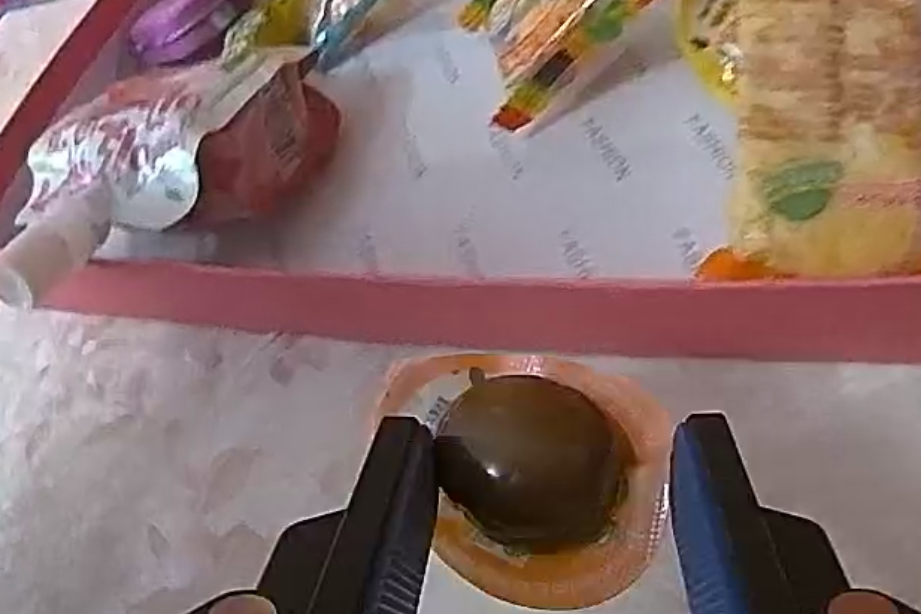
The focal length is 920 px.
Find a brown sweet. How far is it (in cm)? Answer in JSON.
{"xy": [527, 453], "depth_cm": 11.6}
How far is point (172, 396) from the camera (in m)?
0.207
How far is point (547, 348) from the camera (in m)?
0.187
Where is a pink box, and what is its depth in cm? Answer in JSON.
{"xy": [909, 318], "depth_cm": 15.2}
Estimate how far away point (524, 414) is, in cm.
12.0
